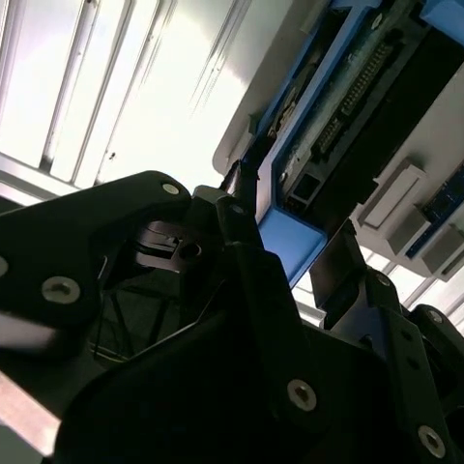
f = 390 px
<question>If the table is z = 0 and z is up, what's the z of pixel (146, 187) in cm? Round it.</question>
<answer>18</answer>
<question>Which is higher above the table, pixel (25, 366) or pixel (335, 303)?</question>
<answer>pixel (25, 366)</answer>
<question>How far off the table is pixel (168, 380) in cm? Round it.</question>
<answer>22</answer>
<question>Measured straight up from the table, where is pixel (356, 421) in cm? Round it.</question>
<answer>22</answer>
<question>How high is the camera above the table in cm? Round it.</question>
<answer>27</answer>
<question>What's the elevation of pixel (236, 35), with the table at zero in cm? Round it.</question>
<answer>0</answer>
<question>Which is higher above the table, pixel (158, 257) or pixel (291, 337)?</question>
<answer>pixel (291, 337)</answer>
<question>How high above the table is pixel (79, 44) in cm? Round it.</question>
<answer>0</answer>
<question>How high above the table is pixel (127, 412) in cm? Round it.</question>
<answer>23</answer>
